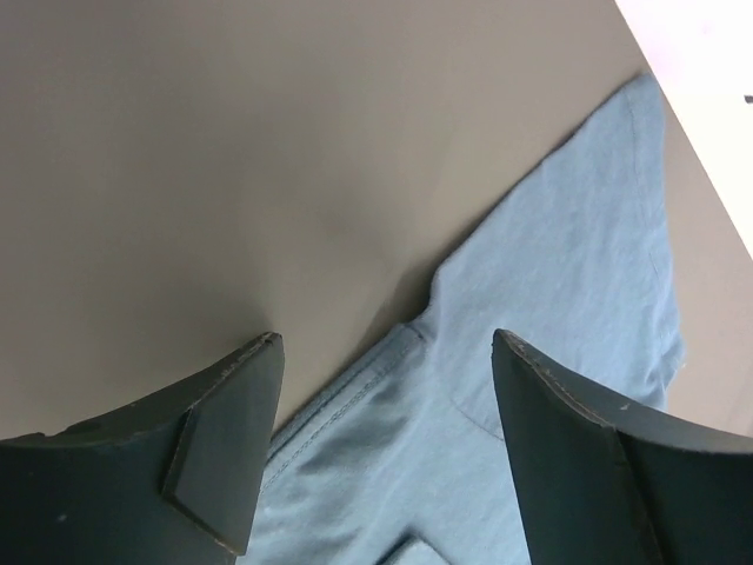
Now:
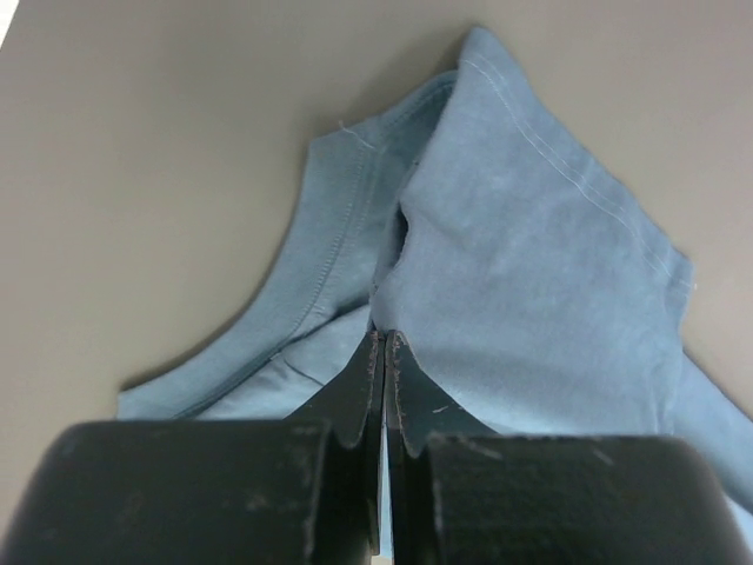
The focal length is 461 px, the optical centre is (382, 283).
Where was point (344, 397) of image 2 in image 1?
on the gripper
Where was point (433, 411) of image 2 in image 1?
on the gripper
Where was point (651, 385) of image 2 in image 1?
out of view
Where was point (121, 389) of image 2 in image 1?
out of view
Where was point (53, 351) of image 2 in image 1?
out of view
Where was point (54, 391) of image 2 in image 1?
out of view
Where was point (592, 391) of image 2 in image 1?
out of view
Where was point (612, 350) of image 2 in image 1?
out of view
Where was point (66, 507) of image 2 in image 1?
on the gripper
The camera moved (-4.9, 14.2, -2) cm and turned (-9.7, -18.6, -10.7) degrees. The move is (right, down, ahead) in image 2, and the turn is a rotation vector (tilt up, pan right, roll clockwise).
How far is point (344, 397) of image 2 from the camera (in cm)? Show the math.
In image 1: it moves with the camera, so can't triangulate
Depth by eye: about 9.2 cm
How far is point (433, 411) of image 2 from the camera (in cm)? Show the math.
In image 1: it moves with the camera, so can't triangulate
Depth by eye: about 8.4 cm
